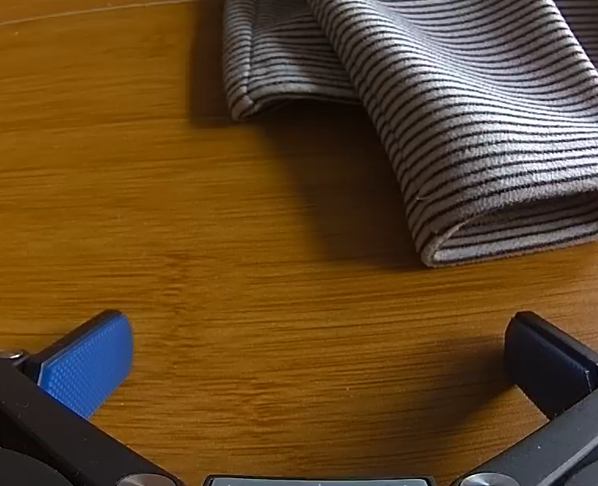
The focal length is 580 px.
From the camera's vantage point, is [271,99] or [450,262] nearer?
[450,262]

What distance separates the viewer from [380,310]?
0.549ft

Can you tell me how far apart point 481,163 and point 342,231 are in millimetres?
50

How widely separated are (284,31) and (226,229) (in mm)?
86

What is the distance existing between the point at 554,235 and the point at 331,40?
10.3 centimetres

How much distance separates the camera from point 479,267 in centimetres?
17.5

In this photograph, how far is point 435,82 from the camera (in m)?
0.172

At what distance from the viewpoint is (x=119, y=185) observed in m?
0.198

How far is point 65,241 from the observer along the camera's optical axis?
18.4 centimetres

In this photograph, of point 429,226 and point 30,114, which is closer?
point 429,226

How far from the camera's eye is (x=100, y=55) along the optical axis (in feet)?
0.805

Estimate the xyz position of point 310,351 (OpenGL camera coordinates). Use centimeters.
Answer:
(0.3, -3.0, -16.0)

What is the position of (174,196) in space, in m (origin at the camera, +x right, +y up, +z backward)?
(-0.042, 0.015, -0.195)

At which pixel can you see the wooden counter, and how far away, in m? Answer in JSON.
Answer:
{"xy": [19, 161], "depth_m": 0.206}

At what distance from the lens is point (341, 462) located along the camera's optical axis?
0.462 ft

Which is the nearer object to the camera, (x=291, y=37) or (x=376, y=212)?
(x=376, y=212)

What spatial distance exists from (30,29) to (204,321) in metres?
0.196

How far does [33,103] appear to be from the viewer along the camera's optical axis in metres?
0.226
